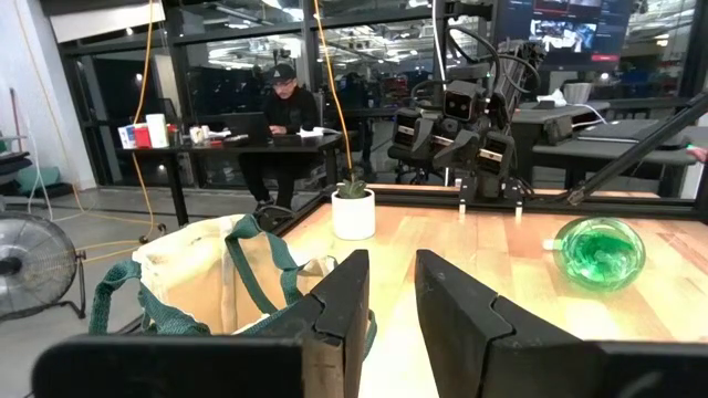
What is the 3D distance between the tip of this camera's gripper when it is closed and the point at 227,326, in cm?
27.2

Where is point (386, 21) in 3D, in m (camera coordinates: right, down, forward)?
(0.275, -1.703, 3.352)

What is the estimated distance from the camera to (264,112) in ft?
8.77

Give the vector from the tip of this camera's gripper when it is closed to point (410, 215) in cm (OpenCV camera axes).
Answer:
(9.9, 0.6, 62.2)

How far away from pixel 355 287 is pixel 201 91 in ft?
14.20

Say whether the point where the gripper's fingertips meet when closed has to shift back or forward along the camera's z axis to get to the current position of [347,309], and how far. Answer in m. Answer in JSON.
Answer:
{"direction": "back", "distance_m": 0.042}

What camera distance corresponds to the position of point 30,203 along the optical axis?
3729 mm

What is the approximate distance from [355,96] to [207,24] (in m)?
1.75

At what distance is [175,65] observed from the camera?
3805 millimetres

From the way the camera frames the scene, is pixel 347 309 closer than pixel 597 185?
Yes

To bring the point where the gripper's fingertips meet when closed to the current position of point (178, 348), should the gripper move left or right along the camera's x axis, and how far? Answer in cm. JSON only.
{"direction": "left", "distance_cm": 2.8}

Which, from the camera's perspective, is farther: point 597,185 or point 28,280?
point 28,280

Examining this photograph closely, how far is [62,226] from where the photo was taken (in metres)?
3.26

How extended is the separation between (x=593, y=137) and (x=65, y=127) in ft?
16.94

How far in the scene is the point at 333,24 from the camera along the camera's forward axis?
3434mm

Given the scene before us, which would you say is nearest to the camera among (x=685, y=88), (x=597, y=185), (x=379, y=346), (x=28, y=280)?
(x=379, y=346)

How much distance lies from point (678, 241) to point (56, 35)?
5.59 meters

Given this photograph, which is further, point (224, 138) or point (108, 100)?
point (108, 100)

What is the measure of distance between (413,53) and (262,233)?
346.0cm

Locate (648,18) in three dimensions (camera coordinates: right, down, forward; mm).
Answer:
(2342, -1482, 2851)

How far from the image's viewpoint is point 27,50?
12.285 ft

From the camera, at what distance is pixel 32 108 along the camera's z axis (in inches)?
150.25

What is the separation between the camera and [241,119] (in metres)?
2.41

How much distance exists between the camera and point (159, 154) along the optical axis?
2489 mm

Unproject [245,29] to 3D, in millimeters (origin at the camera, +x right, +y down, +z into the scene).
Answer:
(-1148, -1773, 3640)

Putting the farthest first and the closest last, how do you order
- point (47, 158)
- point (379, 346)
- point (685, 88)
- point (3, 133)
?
point (47, 158) → point (3, 133) → point (685, 88) → point (379, 346)

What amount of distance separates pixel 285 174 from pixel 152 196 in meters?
2.29
